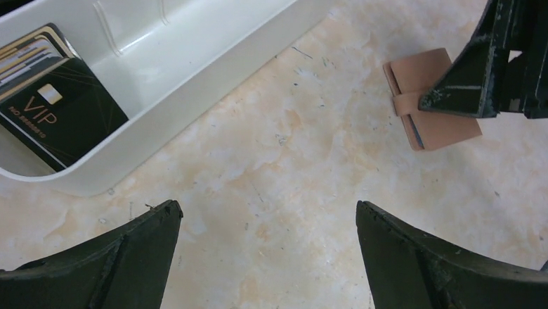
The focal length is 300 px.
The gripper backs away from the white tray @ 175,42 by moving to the right.
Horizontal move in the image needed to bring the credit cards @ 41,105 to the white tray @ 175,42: right.
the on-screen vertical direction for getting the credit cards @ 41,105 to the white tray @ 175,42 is up
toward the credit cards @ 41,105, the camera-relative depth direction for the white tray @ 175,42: closer
